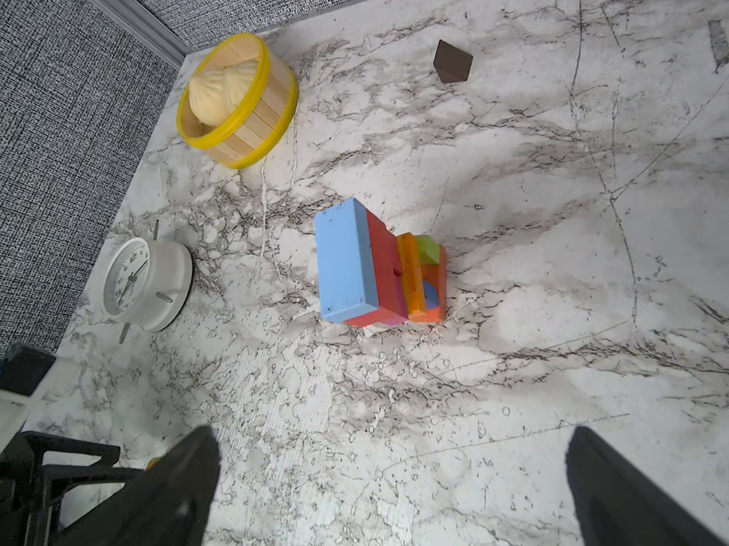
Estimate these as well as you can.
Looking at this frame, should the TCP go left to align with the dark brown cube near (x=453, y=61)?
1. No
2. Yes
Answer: 1
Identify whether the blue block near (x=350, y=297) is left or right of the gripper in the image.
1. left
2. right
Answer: 1
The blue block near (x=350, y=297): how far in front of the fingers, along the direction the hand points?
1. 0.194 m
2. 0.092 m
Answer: 2
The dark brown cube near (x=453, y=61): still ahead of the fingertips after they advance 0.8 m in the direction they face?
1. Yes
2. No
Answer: 2
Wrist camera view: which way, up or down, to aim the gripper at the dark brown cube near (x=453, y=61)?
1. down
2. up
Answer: 2
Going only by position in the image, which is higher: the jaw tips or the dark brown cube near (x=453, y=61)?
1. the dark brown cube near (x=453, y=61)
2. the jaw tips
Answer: 1
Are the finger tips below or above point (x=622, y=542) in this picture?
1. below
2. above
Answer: 2
